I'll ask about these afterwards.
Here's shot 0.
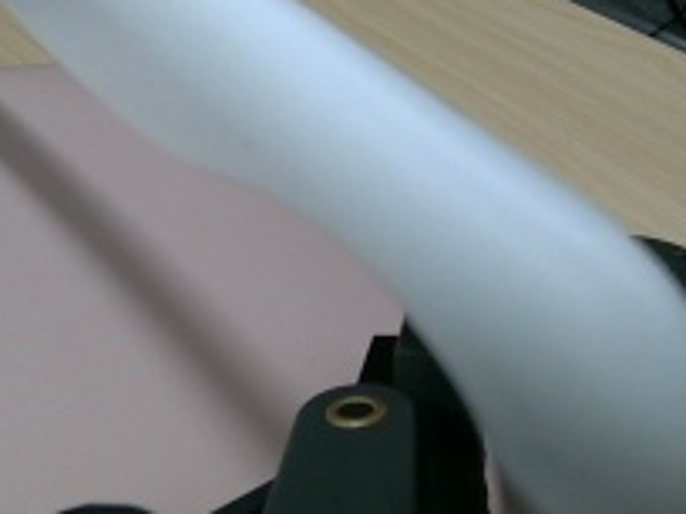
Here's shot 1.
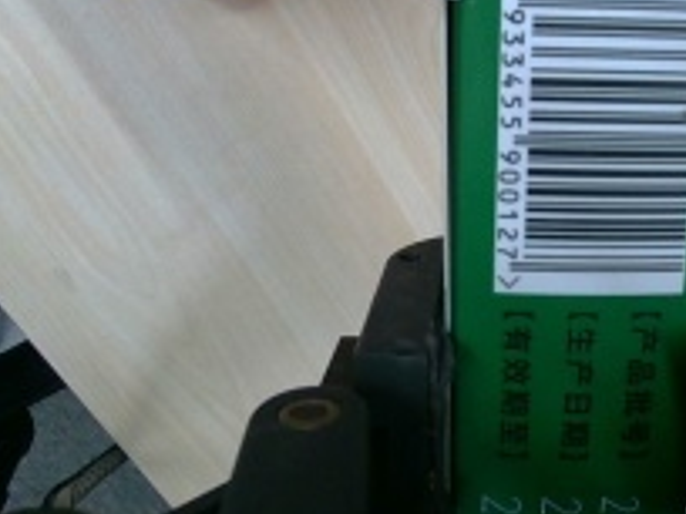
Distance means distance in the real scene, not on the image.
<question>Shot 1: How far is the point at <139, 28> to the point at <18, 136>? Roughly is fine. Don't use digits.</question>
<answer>seven centimetres</answer>
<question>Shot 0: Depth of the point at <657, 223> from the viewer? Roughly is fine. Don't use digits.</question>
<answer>thirty-five centimetres</answer>
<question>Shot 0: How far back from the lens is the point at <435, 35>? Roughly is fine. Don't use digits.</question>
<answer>forty-five centimetres</answer>
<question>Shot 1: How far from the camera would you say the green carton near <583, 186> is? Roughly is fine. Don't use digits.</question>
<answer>seven centimetres</answer>
